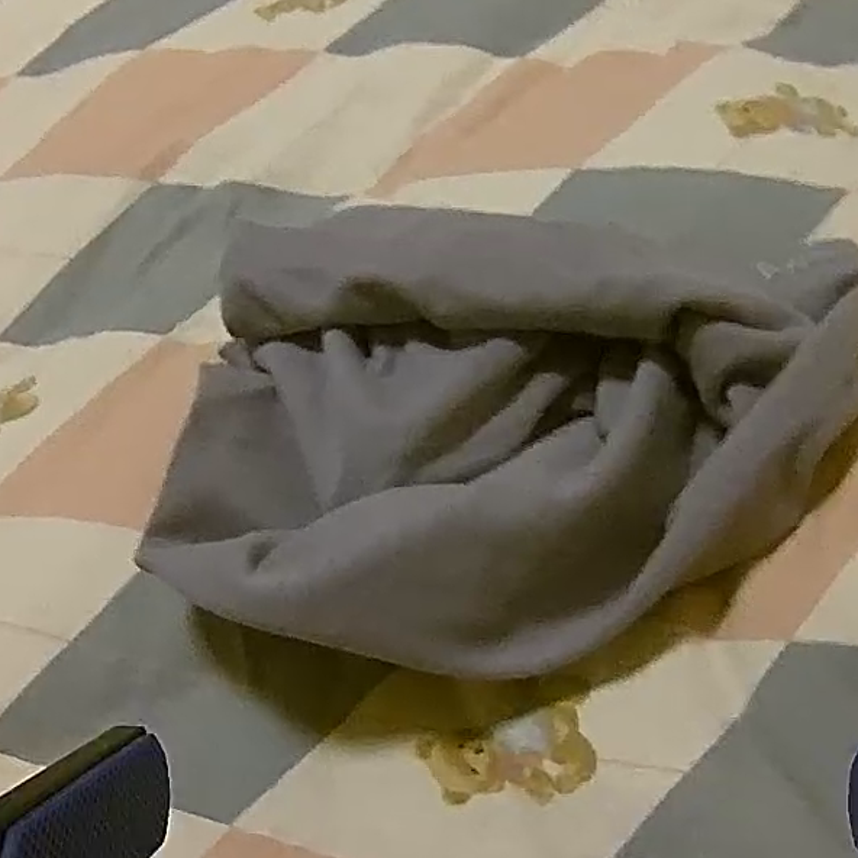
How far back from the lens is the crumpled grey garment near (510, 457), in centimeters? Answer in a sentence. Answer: The estimated depth of the crumpled grey garment near (510, 457) from the camera is 43.9cm.
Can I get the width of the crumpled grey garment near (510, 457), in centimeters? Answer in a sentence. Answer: For the crumpled grey garment near (510, 457), the width is 26.0cm.
